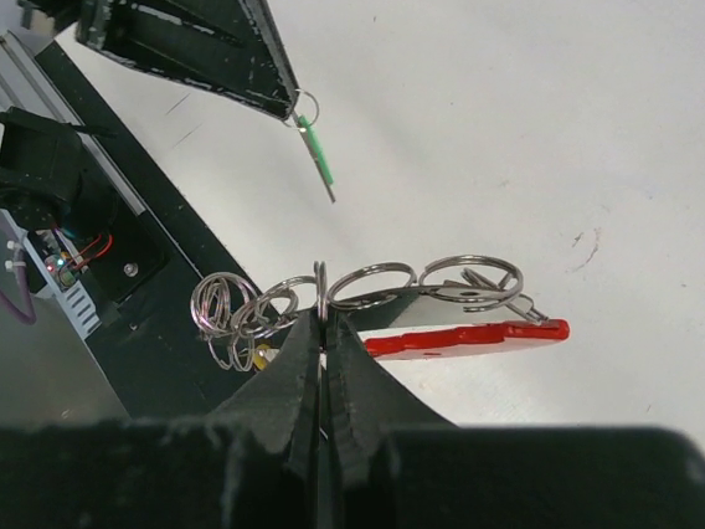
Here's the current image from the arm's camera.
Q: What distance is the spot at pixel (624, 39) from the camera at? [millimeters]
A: 501 mm
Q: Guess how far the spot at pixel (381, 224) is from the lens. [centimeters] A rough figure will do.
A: 49 cm
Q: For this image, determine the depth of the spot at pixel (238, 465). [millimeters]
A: 34 mm
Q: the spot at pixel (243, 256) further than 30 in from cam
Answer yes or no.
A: no
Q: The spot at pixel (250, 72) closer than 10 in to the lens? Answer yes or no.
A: yes
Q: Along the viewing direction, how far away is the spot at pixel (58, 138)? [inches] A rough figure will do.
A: 17 in
